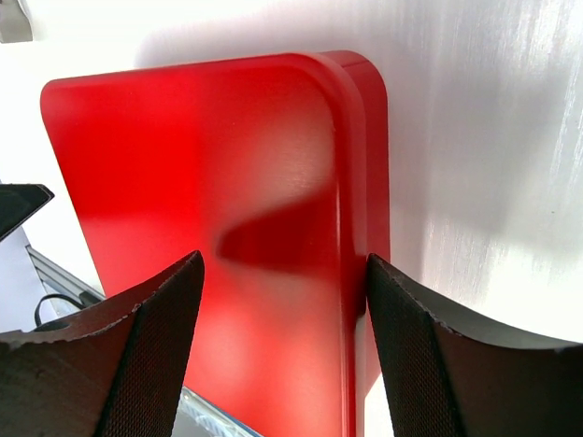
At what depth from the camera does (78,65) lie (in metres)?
0.293

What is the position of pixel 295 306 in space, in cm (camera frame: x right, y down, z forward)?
(0.2, 3.3, 13.9)

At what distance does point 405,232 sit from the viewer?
17.4 cm

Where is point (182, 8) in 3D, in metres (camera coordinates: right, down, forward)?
(-0.061, -0.117, 0.201)

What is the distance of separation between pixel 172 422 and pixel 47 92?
175mm

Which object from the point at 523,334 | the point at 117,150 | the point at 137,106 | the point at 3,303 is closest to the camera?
the point at 523,334

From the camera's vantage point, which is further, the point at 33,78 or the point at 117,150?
the point at 33,78

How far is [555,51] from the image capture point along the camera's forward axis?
11.5cm

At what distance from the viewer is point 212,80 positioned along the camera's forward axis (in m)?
0.123

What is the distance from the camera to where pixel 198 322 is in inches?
7.22

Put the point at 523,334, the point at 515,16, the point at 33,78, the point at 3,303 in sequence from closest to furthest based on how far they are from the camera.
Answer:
1. the point at 523,334
2. the point at 515,16
3. the point at 33,78
4. the point at 3,303

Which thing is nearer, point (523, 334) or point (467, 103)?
point (523, 334)

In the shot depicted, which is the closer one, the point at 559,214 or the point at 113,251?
the point at 559,214

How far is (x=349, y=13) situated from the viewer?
148mm

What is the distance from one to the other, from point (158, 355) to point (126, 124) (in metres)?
0.106

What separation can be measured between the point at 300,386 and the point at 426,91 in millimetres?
131

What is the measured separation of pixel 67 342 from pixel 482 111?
143mm

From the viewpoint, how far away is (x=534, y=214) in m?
0.137

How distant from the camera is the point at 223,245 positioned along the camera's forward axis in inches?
5.92

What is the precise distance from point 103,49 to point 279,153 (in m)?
0.222

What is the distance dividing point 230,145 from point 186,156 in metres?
0.025

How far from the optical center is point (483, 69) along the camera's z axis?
0.128 meters

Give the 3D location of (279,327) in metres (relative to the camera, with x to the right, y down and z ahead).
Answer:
(-0.005, 0.044, 0.148)
